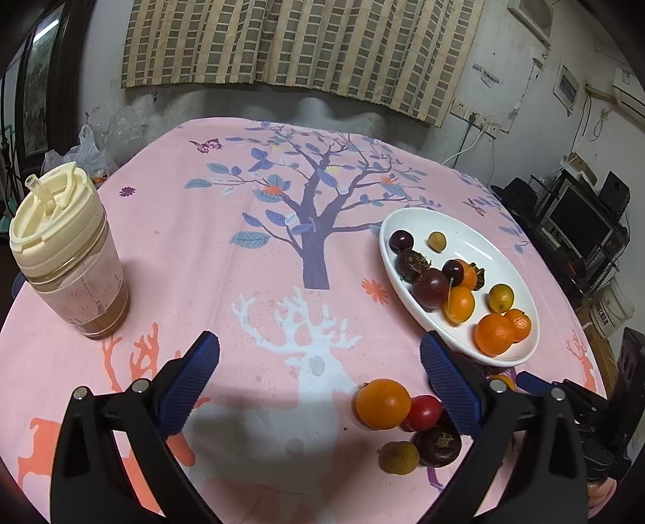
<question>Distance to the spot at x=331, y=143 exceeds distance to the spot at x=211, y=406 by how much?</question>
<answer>38.5 centimetres.</answer>
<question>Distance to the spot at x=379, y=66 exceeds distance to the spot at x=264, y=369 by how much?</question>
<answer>57.1 centimetres.</answer>
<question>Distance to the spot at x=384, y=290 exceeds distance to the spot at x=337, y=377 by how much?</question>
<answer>7.3 centimetres.</answer>
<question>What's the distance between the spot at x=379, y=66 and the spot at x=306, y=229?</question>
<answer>91.7 centimetres.</answer>
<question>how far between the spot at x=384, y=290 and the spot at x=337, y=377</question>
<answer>10.9 centimetres.</answer>
